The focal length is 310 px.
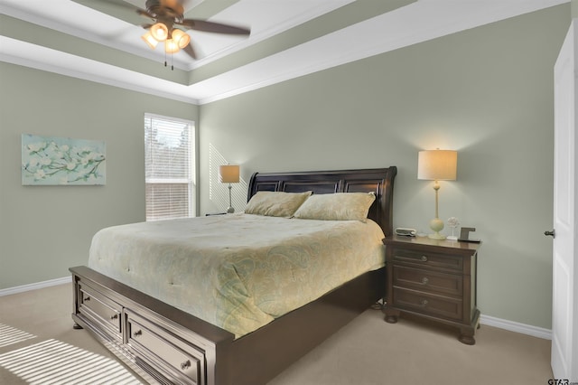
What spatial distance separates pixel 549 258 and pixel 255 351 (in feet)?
8.11

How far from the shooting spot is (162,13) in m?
2.37

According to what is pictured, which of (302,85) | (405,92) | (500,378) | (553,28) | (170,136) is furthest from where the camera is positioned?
(170,136)

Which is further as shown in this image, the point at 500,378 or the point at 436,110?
the point at 436,110

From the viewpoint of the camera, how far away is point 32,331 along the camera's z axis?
269cm

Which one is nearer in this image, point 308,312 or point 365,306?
point 308,312

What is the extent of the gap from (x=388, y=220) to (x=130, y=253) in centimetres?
242

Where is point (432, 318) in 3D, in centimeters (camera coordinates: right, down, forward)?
(120, 105, 261)

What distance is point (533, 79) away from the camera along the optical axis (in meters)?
2.60

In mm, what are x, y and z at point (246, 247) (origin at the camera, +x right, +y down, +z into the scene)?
(-259, 329, 1880)

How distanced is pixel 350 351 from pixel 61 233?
3.90 m

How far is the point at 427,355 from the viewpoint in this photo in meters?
2.28

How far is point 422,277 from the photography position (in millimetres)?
2684

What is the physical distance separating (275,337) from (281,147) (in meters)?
3.03

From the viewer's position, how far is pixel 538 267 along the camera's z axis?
8.45 feet

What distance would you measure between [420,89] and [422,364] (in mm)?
2506

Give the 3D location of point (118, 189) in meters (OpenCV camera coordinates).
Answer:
(-2.53, -0.05, 4.63)

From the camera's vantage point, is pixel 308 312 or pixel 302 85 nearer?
pixel 308 312

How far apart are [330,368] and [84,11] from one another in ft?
13.2

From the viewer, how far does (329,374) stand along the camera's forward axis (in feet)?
6.70

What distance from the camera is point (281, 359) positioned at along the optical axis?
1.87 metres

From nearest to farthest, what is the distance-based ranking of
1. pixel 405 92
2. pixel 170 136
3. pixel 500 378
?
pixel 500 378, pixel 405 92, pixel 170 136

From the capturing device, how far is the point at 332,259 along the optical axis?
2.33 m
